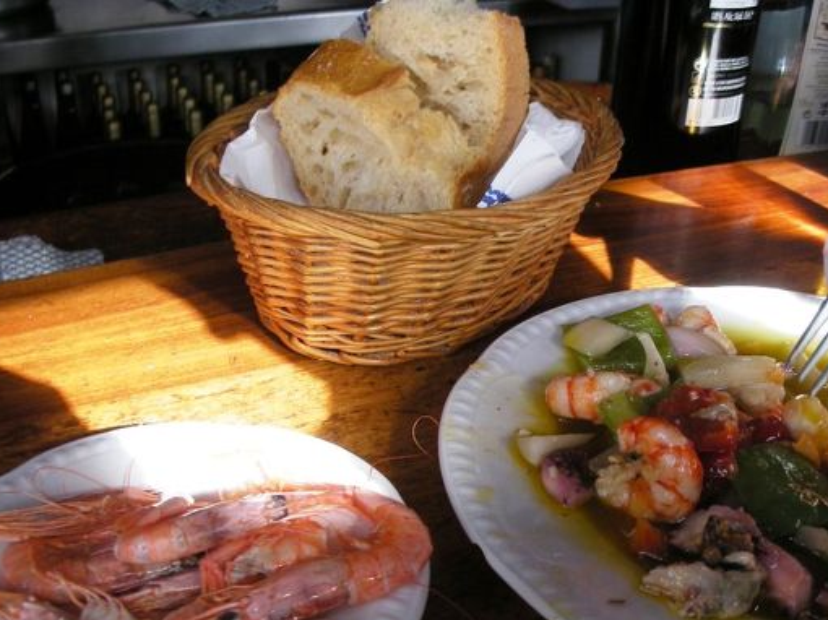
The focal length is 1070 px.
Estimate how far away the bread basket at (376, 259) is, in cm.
52.5
